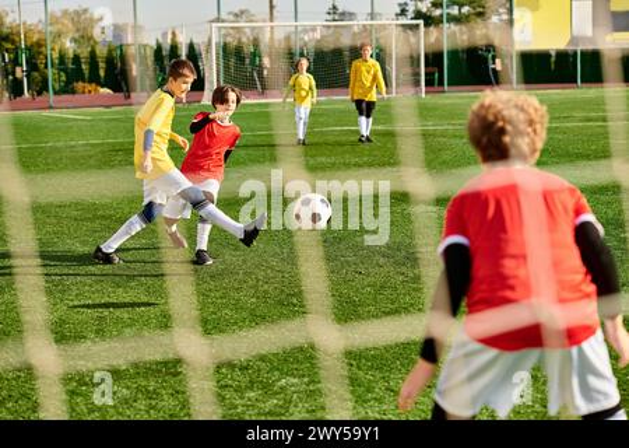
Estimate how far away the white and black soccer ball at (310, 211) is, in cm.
861.7
